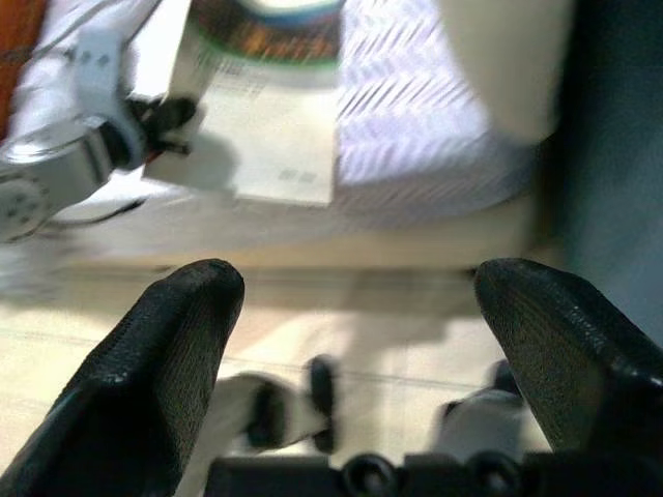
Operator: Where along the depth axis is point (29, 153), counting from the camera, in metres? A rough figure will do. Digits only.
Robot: 0.29
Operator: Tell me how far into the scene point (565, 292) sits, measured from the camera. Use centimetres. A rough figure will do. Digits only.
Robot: 7
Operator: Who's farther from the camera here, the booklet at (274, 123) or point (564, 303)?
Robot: booklet at (274, 123)
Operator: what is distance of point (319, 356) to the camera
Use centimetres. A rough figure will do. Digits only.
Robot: 86
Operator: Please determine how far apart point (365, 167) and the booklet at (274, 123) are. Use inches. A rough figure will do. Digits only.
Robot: 5
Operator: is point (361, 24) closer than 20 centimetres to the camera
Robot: Nope
